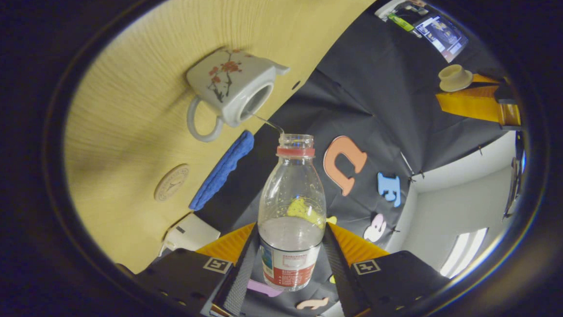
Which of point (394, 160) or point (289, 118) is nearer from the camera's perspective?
point (289, 118)

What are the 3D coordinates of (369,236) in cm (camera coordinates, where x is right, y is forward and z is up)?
(62.3, 87.1, -64.9)

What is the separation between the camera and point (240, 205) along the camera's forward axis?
0.653 m

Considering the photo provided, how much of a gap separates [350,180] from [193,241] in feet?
2.975

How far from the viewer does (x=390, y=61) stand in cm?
51.1

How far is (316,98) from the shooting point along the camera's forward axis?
922mm

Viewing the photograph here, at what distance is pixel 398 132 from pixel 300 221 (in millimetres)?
1289

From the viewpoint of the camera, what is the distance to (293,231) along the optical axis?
0.106 m

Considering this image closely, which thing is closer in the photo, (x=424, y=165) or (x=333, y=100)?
(x=333, y=100)

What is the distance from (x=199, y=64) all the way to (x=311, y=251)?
176 millimetres

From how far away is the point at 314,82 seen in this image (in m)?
0.912

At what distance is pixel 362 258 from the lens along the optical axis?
7.0 cm

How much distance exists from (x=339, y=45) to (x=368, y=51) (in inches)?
6.16

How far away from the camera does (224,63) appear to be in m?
0.072

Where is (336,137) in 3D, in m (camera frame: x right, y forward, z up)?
(0.332, 0.902, 0.147)

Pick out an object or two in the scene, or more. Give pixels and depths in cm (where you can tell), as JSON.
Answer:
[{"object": "coaster", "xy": [171, 182]}, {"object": "blue cloth", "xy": [221, 169]}, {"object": "water bottle", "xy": [292, 206]}, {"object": "open teapot", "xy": [230, 92], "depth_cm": 7.2}, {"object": "lid", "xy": [454, 77]}]

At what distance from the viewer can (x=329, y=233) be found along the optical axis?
4.51 inches

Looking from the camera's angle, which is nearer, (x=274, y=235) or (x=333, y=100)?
(x=274, y=235)
